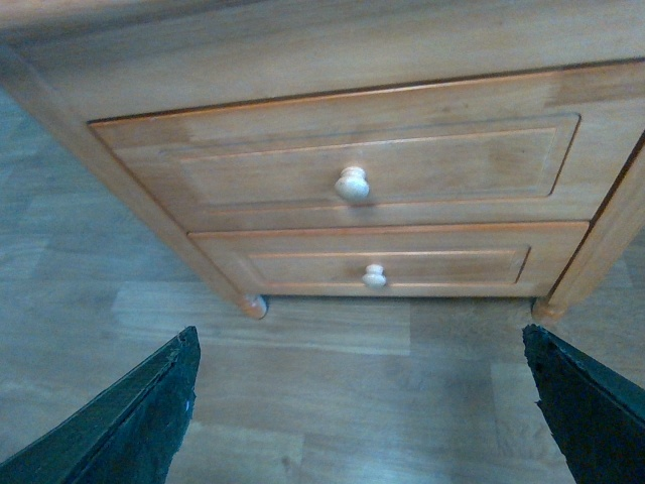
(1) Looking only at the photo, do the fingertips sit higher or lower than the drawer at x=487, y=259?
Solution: The fingertips are lower in the photo.
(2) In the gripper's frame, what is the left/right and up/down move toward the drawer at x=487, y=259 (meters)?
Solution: In the tool frame, pointing the fingers straight at the drawer at x=487, y=259 calls for a shift of 0.150 m to the right and 0.135 m down.
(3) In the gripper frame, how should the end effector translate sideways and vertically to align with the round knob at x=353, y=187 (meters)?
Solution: You'd move 0.013 m to the right and 0.037 m down.
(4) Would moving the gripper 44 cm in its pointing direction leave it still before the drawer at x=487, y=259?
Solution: no
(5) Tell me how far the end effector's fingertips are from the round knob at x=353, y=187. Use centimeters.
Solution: Around 19.7 cm, I'd say.
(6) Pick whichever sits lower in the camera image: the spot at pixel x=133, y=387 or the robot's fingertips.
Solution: In the camera image, the spot at pixel x=133, y=387 appears lower than the robot's fingertips.
